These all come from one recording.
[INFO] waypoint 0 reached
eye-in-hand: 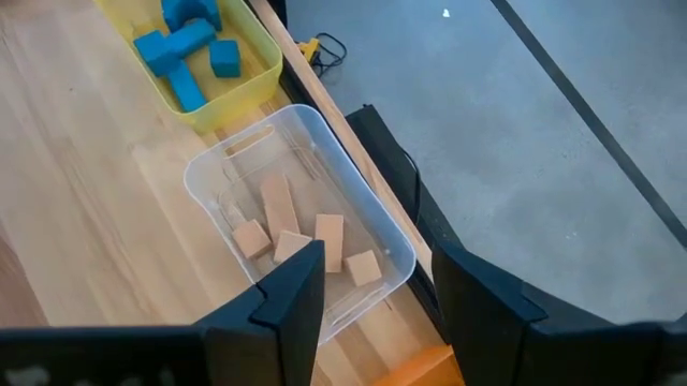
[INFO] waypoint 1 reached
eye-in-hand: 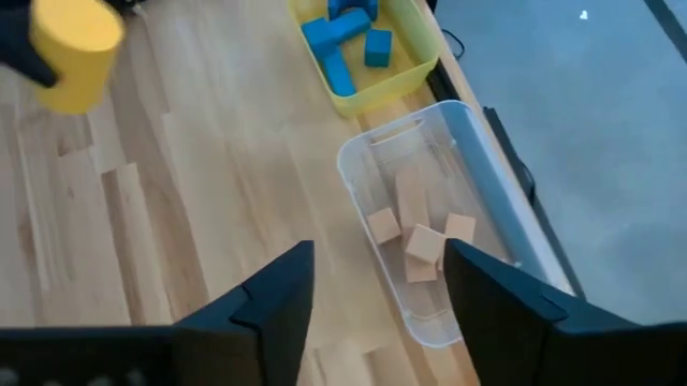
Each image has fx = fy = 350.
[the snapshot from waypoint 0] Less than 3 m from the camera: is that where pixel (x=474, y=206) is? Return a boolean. True
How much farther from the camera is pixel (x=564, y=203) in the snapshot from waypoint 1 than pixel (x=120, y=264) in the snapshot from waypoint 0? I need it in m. 0.881
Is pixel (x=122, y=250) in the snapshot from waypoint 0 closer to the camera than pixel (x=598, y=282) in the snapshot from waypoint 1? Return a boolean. True
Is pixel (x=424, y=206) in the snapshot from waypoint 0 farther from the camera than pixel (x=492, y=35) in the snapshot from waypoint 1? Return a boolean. False
